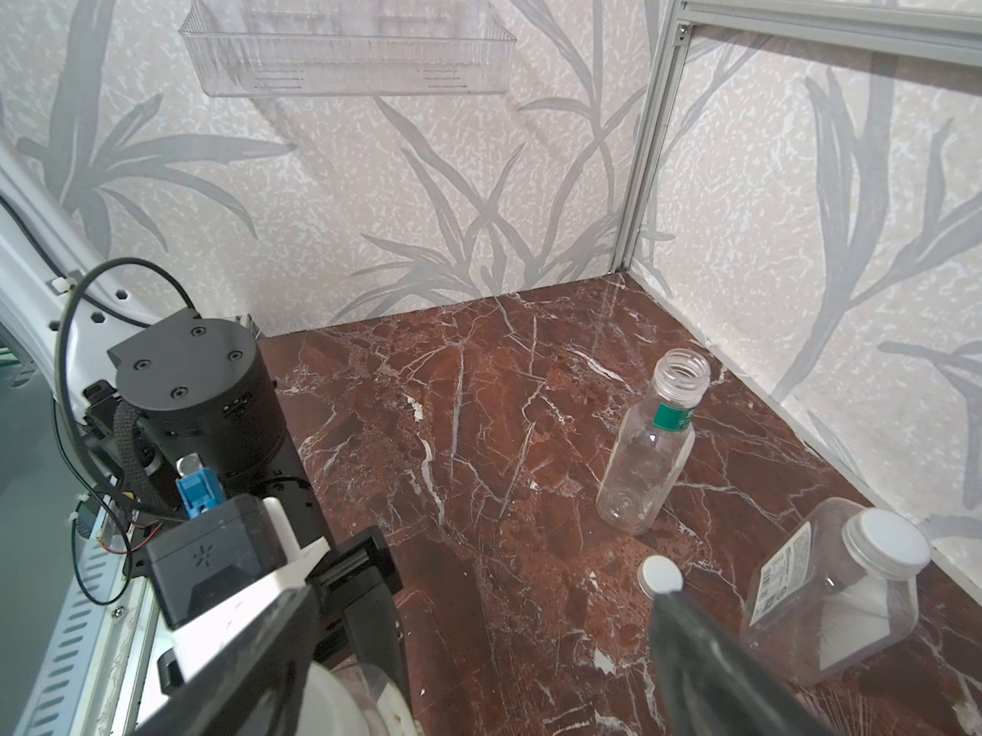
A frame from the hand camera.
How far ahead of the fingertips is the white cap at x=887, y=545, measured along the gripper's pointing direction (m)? about 0.135 m
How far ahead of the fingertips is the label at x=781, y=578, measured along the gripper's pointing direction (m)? about 0.184 m
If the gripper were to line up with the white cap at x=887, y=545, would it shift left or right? right
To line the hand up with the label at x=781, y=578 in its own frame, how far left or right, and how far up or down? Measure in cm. right 25.9 cm / down 22.0 cm
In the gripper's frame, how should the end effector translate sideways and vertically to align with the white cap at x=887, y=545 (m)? right 0.267 m / down 0.129 m
